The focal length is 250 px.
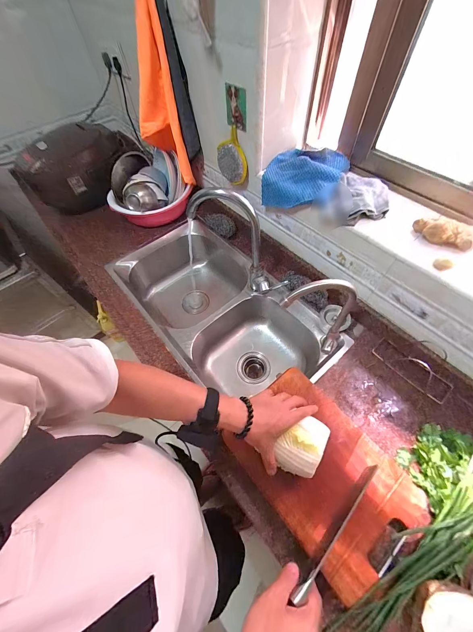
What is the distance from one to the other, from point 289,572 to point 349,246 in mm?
611

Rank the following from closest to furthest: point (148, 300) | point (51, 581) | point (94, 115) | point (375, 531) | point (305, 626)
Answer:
point (51, 581) < point (305, 626) < point (375, 531) < point (148, 300) < point (94, 115)

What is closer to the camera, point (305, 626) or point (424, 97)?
point (305, 626)

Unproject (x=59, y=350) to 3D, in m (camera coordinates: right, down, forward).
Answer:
(-0.212, 0.042, 0.294)

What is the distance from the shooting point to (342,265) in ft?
2.124

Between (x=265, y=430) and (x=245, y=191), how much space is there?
0.657 metres

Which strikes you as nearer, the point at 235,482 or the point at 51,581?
the point at 51,581

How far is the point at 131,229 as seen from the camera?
94.9 centimetres

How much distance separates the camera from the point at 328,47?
0.562m

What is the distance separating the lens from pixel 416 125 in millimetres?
592

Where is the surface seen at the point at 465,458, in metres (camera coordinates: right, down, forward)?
(0.460, 0.286, 0.496)

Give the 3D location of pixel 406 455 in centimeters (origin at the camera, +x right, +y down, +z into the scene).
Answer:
(36.2, 29.7, 52.5)

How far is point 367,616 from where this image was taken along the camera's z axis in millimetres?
404

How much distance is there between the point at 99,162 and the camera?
0.906 m

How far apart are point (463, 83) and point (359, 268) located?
42.9 centimetres

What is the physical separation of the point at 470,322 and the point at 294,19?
739 millimetres

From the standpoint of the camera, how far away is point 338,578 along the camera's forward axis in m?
0.419

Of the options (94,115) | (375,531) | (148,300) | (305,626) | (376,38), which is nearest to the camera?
(305,626)

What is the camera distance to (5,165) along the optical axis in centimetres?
104.6

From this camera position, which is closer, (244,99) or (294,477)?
(294,477)

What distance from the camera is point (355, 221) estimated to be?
1.815 feet

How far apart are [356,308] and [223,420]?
47.4 centimetres

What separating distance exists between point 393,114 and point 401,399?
658 mm
